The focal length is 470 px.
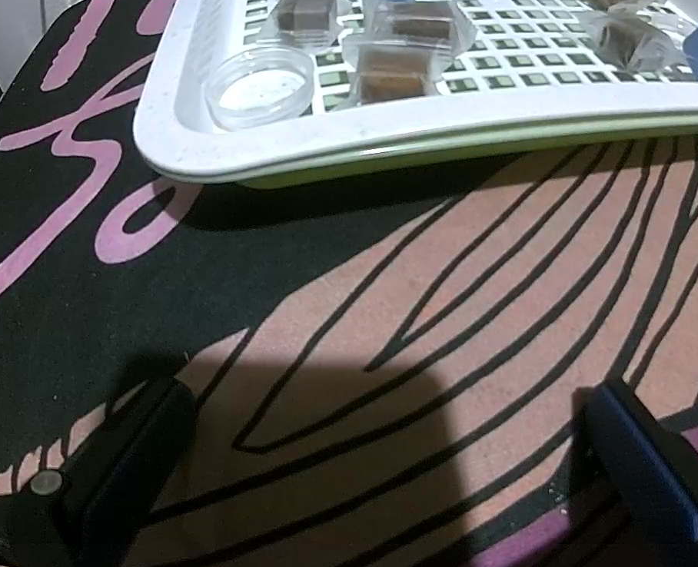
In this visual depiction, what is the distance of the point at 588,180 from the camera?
0.150 m

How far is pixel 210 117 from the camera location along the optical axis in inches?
6.23

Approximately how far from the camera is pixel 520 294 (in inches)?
5.09

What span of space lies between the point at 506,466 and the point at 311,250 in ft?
0.273

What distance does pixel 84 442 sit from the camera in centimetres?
11.3

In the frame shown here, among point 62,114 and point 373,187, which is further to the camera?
point 62,114

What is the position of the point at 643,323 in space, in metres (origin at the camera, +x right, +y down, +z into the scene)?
(0.086, 0.014, 0.120)

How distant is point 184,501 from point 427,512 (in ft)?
0.195

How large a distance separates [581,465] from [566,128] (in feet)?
0.305

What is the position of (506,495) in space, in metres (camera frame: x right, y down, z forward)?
(0.036, 0.052, 0.100)

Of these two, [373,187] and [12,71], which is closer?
[373,187]

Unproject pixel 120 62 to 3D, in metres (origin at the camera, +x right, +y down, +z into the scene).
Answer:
(-0.130, -0.118, 0.219)

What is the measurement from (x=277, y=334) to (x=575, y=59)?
0.556 ft

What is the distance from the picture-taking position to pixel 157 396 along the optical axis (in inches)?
3.99

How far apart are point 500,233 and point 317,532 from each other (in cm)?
10.1

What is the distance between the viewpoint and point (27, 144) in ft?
0.613

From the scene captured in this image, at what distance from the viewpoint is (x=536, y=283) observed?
13.1 centimetres

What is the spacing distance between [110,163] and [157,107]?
5.6cm

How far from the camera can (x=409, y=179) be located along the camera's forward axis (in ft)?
0.512

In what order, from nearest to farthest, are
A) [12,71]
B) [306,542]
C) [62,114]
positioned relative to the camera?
[306,542] < [62,114] < [12,71]

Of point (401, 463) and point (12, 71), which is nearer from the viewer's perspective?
point (401, 463)

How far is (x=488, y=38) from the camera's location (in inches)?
7.27

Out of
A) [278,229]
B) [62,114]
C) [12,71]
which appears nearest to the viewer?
[278,229]
